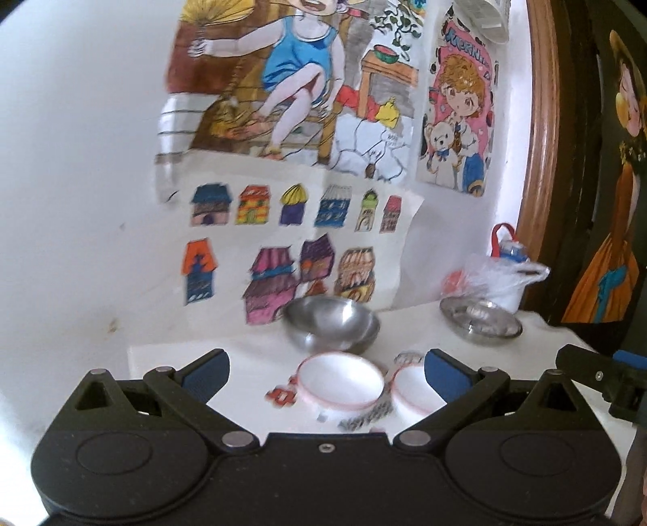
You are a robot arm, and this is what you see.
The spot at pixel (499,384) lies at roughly 8.2 centimetres from the camera.
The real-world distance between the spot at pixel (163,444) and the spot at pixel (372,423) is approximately 26.8 centimetres.
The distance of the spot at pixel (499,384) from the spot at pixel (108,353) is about 40.6 centimetres.
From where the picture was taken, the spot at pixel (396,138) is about 42.7 centimetres away.
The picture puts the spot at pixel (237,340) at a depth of 38.2 centimetres.
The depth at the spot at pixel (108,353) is 30.5 centimetres.
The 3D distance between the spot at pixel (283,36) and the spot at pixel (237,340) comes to 39.6 centimetres.
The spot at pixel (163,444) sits 5.1 centimetres from the camera.
